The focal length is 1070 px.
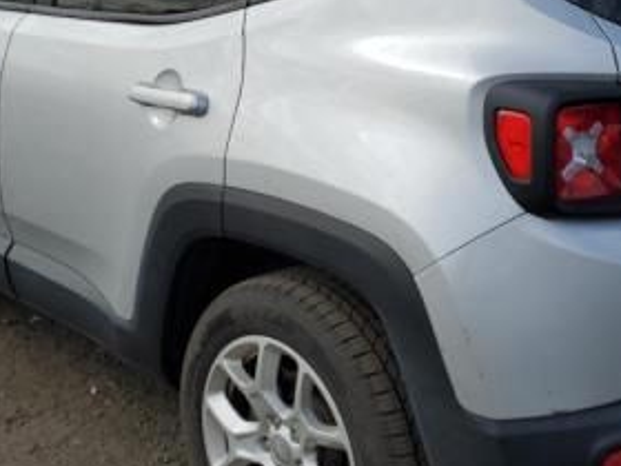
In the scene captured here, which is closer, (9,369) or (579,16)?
(579,16)

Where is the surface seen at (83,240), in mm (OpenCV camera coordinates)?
(-605, 18, 2893)

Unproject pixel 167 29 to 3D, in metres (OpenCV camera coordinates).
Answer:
(-0.35, -0.49, 2.57)

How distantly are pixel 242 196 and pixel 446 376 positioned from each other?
618 millimetres

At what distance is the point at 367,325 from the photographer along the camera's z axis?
2208 mm

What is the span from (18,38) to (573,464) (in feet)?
6.33

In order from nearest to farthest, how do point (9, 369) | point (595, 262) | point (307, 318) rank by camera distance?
point (595, 262), point (307, 318), point (9, 369)

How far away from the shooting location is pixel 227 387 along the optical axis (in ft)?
8.60

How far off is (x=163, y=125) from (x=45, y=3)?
73cm

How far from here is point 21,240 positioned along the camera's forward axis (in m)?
3.18

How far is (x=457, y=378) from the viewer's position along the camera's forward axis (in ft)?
6.57

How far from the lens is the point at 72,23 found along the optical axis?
2.86m

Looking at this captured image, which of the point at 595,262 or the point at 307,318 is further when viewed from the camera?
the point at 307,318

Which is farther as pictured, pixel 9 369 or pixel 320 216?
pixel 9 369

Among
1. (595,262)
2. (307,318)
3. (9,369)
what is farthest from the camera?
(9,369)

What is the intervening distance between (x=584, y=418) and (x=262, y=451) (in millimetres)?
871

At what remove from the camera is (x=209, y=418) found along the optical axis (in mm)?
2649

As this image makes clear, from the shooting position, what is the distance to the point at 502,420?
1.98m

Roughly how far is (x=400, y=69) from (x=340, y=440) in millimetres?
808

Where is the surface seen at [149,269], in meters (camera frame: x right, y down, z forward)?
(-0.39, 0.09, 2.66)

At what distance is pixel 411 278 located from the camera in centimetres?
200

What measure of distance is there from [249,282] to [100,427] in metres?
1.20

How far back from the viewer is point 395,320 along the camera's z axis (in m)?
2.07
